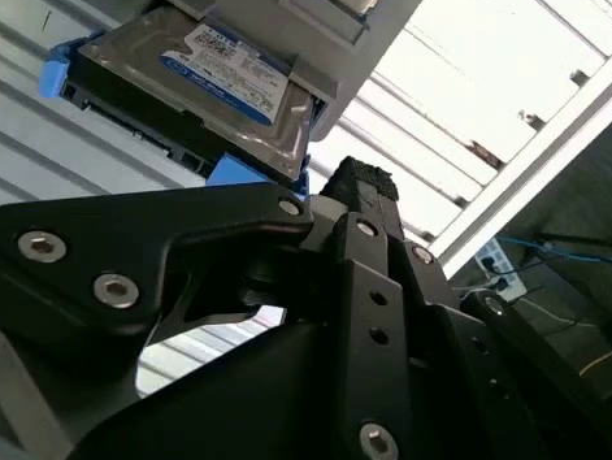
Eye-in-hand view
Question: please estimate depth for the spot at 4,122
(in cm)
Answer: 39.0

Question: The spot at 474,351 or the spot at 610,221: which one is nearer the camera?
Answer: spot at 474,351

Question: Looking at this photo, what's the depth of the spot at 577,27 (cm)?
Answer: 32.3

Question: need distance the spot at 474,351 to the spot at 516,190
(in cm)
Answer: 32.7

Question: Identify the one closer to the camera: the spot at 516,190 or the spot at 61,308.
Answer: spot at 61,308

Question: Where along the depth axis is the spot at 476,105, counting from the camera (cm)?
Answer: 35.6

